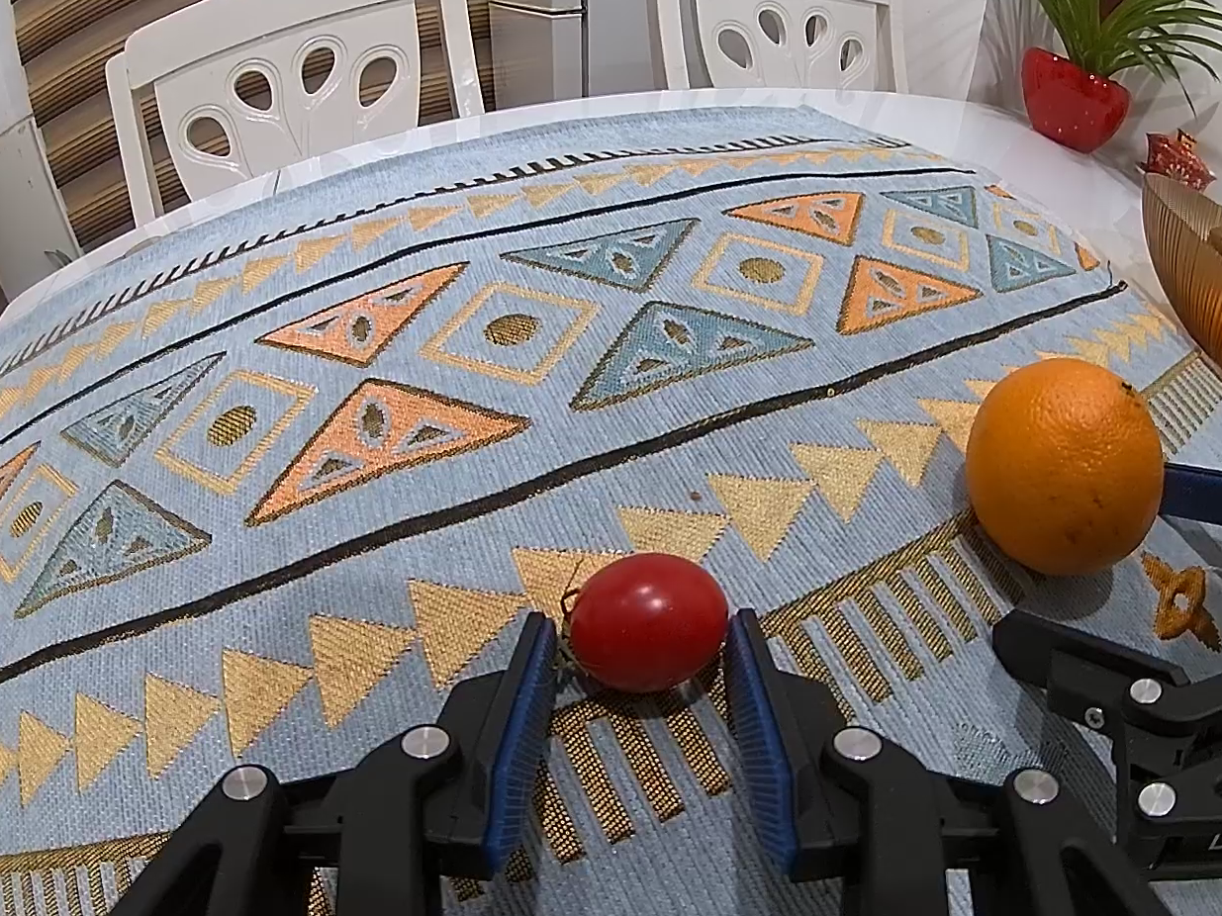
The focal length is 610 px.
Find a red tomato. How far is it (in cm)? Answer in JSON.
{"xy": [647, 623], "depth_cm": 10.9}
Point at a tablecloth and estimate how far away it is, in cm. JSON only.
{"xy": [438, 401], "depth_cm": 17.6}
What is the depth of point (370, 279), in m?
0.215
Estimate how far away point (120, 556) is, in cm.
13.4
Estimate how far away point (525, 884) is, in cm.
9.6
